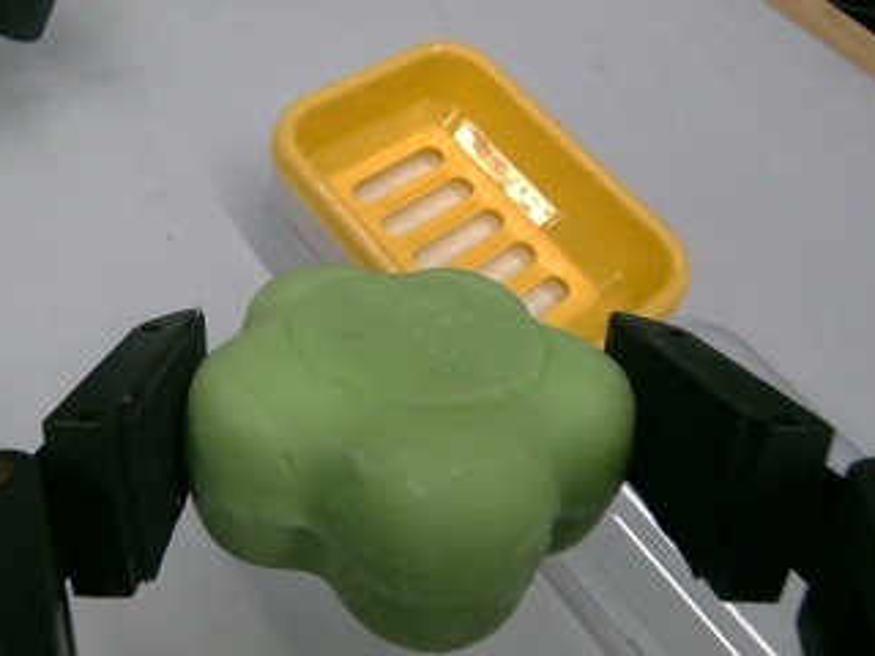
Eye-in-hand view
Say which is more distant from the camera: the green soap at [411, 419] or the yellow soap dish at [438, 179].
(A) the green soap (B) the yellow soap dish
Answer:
B
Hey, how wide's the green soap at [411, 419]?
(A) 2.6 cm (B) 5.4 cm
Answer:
B
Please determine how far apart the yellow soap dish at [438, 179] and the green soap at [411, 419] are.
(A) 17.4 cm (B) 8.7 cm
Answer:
A
